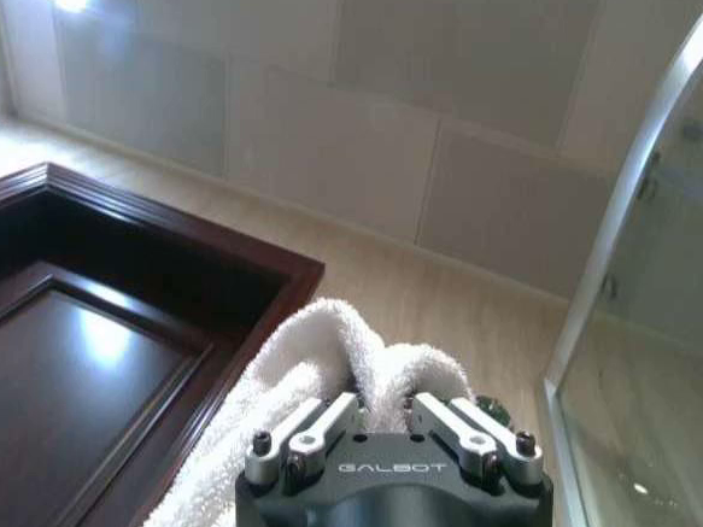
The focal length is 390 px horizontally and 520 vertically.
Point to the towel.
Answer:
(331, 363)

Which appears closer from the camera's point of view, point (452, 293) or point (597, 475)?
point (597, 475)

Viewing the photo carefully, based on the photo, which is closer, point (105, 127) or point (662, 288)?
point (662, 288)

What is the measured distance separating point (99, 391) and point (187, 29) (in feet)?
2.475

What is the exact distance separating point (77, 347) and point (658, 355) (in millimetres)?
1041

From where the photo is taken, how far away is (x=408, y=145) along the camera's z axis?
1.038 m

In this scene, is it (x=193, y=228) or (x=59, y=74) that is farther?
(x=59, y=74)

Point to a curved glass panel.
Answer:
(645, 206)

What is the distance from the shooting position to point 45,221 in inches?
40.06

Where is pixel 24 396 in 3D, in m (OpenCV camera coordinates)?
(-0.594, 0.181, 0.721)

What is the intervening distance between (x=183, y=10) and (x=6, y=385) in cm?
79.4

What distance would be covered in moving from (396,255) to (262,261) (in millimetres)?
374

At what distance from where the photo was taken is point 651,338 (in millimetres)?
567

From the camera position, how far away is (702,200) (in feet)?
1.540

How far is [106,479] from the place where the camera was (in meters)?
0.633

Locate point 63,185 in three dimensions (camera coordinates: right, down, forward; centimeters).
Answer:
(-74.5, -15.2, 102.3)

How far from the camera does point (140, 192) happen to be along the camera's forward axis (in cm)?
111.4

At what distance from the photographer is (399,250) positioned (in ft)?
3.647

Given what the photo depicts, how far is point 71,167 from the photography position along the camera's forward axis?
1154mm
